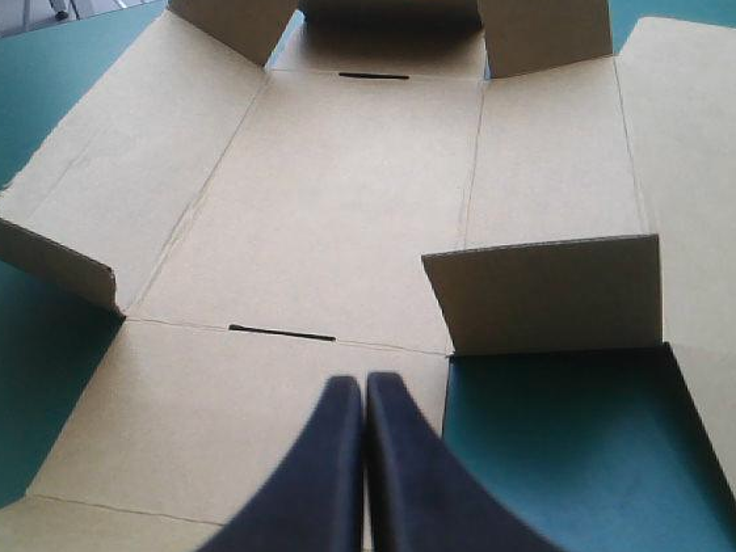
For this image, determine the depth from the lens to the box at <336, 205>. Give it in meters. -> 0.417 m
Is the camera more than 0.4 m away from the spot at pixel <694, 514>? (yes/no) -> No
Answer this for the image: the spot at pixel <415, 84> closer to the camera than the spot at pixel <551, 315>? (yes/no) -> No
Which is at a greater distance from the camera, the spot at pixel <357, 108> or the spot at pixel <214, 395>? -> The spot at pixel <357, 108>
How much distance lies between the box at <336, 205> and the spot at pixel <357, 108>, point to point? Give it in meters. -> 0.117 m
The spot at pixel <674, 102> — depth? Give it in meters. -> 0.485 m
